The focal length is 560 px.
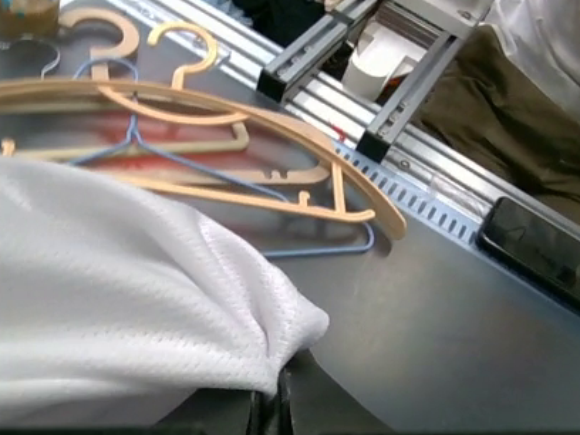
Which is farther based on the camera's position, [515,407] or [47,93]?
[47,93]

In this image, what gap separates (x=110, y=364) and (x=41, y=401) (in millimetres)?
15

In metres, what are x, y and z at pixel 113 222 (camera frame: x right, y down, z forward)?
(-0.038, 0.001, 0.118)

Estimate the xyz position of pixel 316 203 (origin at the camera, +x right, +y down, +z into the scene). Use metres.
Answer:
(0.023, -0.011, 0.499)

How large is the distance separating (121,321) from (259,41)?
0.584 metres

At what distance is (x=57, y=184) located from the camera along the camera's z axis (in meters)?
0.122

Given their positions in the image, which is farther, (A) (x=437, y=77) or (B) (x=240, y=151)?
(A) (x=437, y=77)

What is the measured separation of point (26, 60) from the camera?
1.697ft

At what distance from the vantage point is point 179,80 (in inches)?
20.27

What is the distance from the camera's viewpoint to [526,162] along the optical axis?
0.808m

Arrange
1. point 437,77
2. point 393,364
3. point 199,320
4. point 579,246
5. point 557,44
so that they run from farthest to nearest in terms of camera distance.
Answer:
point 557,44, point 437,77, point 579,246, point 393,364, point 199,320

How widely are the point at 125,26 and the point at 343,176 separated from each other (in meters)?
0.273

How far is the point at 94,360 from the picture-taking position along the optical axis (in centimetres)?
9.8

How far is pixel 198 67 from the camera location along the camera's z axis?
1.766 ft

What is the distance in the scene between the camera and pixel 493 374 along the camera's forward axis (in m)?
0.439

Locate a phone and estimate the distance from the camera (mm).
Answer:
(559, 265), 521 mm

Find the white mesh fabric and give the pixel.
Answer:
(34, 279)

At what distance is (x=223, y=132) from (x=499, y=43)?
52.5 cm

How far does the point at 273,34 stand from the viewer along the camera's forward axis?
4.357 feet
